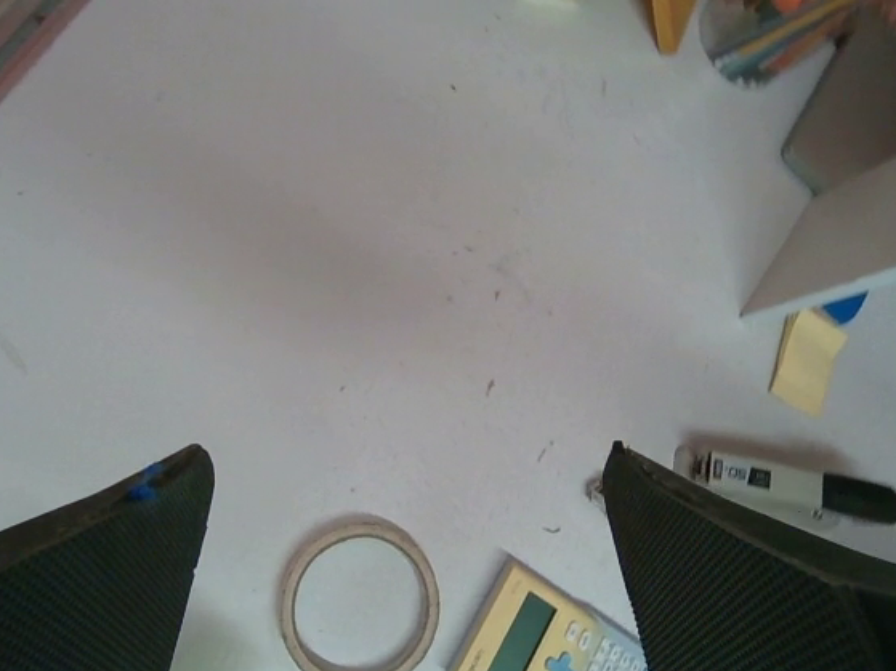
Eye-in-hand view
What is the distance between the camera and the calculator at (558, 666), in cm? Approximately 37.6 cm.
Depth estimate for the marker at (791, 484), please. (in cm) 41.8 cm from the camera.
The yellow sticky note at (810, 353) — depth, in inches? The camera is 19.4 in from the yellow sticky note at (810, 353).
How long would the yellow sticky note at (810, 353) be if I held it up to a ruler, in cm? around 7.7 cm
